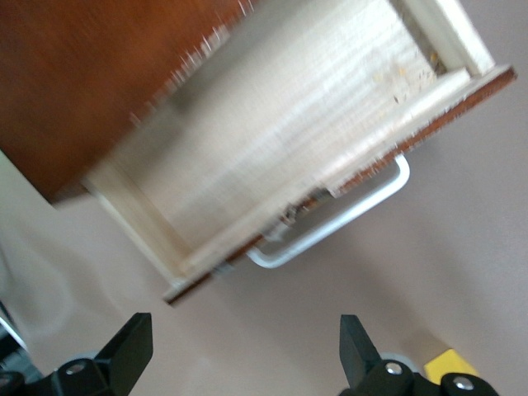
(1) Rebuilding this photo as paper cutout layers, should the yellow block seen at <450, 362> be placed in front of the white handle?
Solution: no
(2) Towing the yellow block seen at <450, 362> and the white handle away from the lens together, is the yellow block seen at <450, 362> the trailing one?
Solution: no
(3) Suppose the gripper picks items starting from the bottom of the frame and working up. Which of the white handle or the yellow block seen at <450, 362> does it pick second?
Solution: the white handle
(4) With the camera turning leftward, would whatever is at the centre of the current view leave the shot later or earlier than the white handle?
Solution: later
